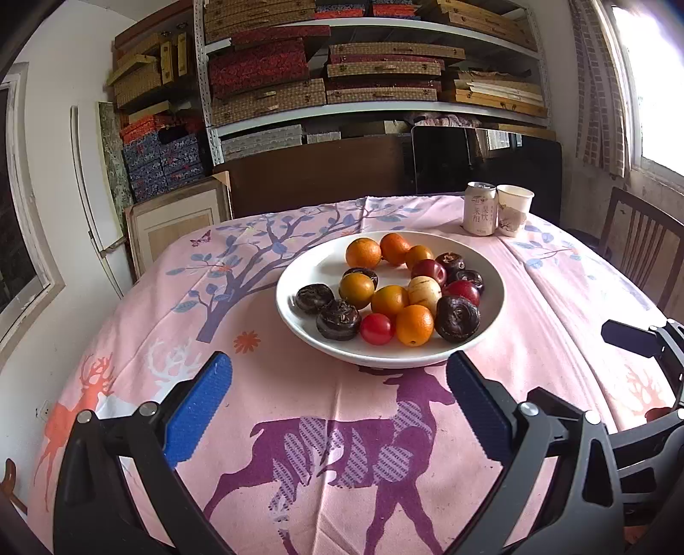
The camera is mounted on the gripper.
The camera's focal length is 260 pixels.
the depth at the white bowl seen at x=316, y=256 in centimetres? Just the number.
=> 36.0
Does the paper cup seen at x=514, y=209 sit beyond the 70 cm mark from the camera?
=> Nope
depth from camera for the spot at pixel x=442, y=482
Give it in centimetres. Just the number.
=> 12.7
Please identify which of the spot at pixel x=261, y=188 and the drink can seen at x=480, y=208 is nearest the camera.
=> drink can seen at x=480, y=208
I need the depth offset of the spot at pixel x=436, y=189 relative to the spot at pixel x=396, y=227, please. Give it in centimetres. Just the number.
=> 62.2
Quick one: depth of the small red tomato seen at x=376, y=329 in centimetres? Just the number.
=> 22.4
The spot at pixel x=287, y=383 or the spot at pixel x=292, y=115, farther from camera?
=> spot at pixel x=292, y=115
